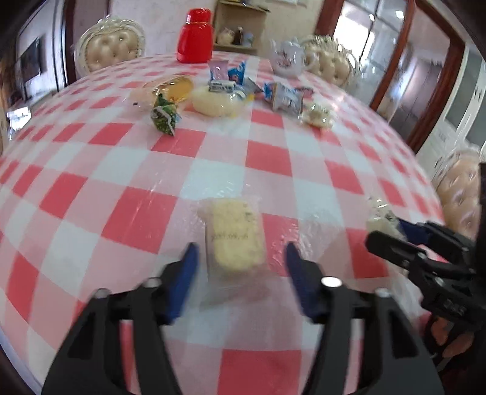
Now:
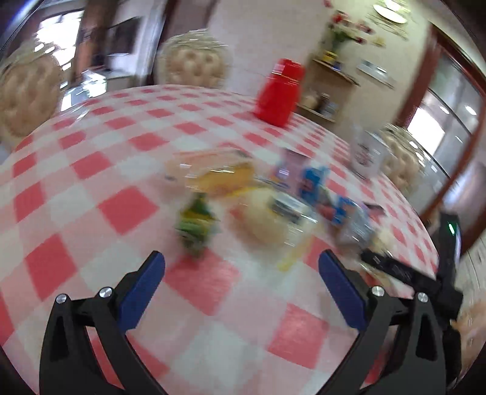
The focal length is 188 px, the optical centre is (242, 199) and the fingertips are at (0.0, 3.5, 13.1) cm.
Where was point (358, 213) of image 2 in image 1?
[279, 85]
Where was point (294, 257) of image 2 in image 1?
[241, 119]
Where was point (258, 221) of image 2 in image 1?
[204, 100]
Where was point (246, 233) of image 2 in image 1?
[201, 115]
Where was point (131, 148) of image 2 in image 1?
[95, 110]
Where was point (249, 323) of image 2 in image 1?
[223, 154]
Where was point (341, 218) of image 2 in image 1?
[271, 94]
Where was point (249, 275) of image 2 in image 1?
[212, 132]
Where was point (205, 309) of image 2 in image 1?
[187, 154]
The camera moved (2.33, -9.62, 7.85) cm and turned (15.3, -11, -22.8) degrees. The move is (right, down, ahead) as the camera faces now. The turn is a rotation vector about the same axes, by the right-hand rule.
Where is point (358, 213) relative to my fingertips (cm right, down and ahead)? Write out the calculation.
In image 1: (279, 85)
Lens distortion: too large to triangulate
Depth by eye ≈ 23.1 cm
Right of the camera ≈ 16.6 cm
Down from the camera ≈ 2.0 cm
From the fingertips = (right, down, depth) - fingertips = (16.6, 2.0, 23.1) - (0.0, 3.5, 13.1) = (16.6, -1.5, 10.0) cm
Between the fingers? no
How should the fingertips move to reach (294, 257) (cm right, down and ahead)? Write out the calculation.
In image 1: (241, 119)
Lens distortion: too large to triangulate
Depth by eye ≈ 20.3 cm
Right of the camera ≈ 6.0 cm
Down from the camera ≈ 6.6 cm
From the fingertips = (right, down, depth) - fingertips = (6.0, 6.6, 20.3) - (0.0, 3.5, 13.1) = (6.0, 3.1, 7.2) cm
Between the fingers? no
